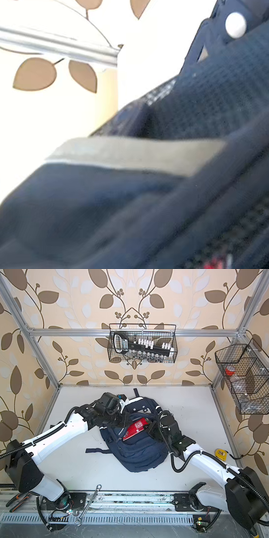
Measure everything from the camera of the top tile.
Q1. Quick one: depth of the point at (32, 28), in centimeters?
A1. 81.0 cm

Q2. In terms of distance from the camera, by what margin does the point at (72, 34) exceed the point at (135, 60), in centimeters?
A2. 13.3 cm

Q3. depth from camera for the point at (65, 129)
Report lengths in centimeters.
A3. 80.7 cm

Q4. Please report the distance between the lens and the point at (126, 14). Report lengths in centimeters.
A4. 73.8 cm

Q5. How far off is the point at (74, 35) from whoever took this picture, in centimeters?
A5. 82.1 cm

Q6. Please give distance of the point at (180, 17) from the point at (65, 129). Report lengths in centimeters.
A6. 39.7 cm

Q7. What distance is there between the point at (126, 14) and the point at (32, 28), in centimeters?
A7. 21.2 cm

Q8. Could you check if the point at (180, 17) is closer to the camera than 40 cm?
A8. no

